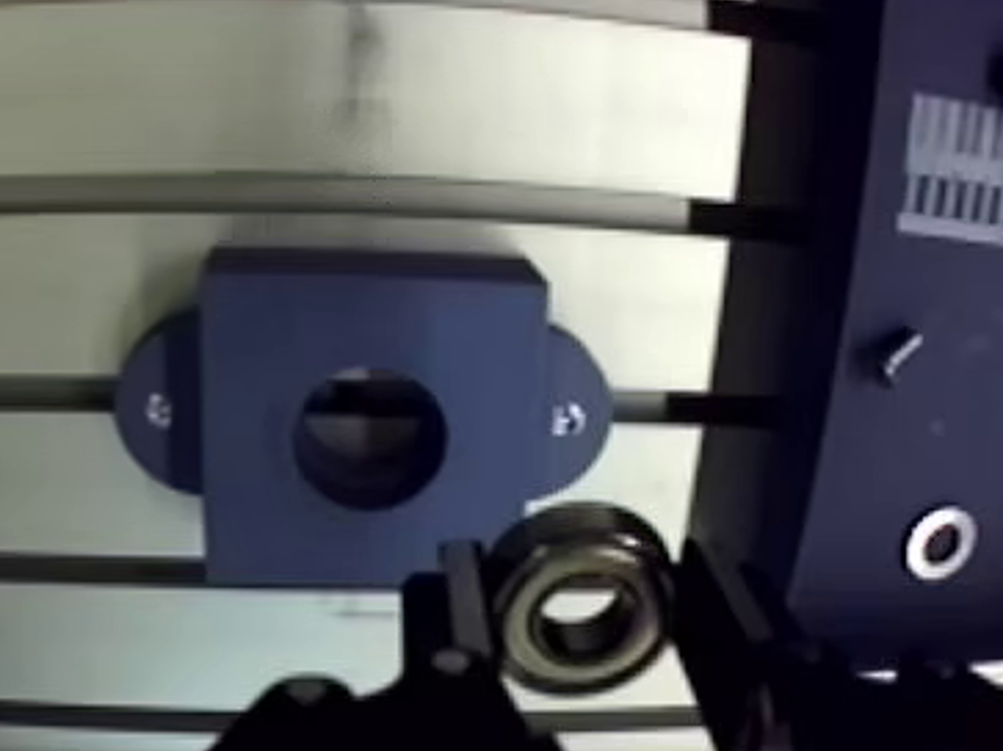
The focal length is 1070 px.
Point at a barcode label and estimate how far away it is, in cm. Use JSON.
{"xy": [973, 169], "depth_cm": 23.4}
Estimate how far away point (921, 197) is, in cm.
23.7
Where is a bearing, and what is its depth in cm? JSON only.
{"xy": [581, 564], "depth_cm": 17.1}
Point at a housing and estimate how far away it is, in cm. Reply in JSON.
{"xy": [258, 365], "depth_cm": 22.7}
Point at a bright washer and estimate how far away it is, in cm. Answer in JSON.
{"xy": [940, 542], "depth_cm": 28.1}
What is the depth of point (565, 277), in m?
0.249
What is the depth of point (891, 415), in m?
0.263
